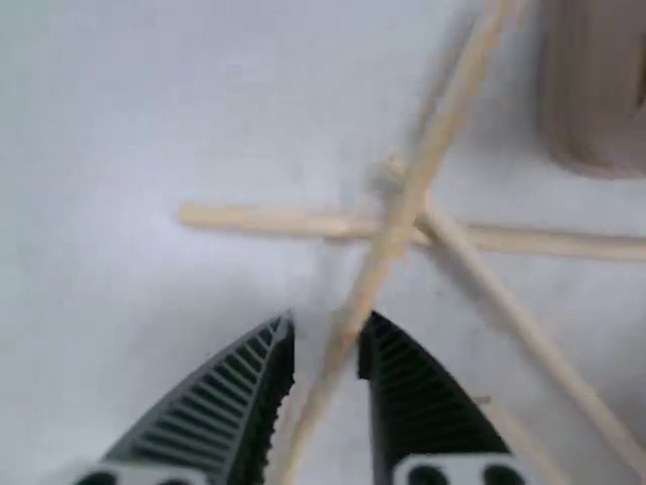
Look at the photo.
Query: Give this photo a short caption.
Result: Gripper over scattered wooden sticks
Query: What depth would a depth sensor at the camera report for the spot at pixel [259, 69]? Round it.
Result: The depth is 11 centimetres.
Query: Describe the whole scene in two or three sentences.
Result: A close-up, slightly blurry view shows several thin, pale wooden sticks lying across one another on a light grey surface. Two dark, ridged gripper fingers reach in from the bottom, with one stick passing between them. Part of a brownish object with a rounded corner is visible at the upper right.
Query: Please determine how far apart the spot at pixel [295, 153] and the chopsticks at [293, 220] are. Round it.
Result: ~2 centimetres
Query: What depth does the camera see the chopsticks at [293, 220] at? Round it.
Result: Approximately 12 centimetres.
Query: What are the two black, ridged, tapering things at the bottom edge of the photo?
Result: They are the fingers of a gripper.
